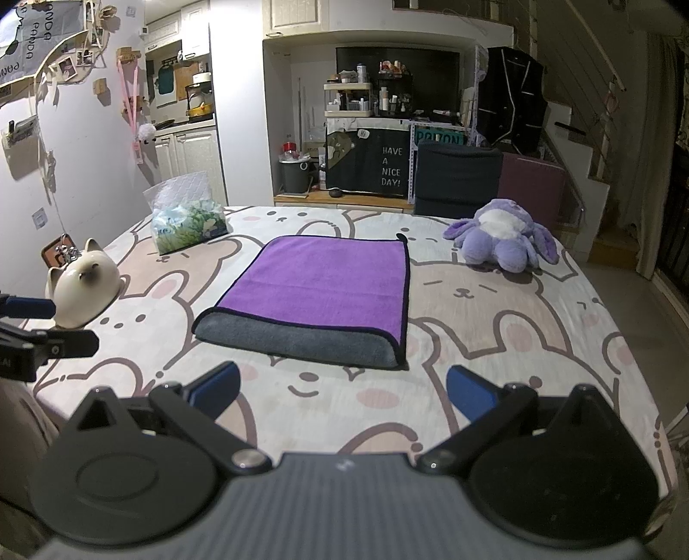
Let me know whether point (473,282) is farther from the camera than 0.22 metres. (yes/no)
Yes
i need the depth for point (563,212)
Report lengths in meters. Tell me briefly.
1.91 metres, roughly.
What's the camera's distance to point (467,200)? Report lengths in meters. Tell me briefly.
1.28 metres or so.
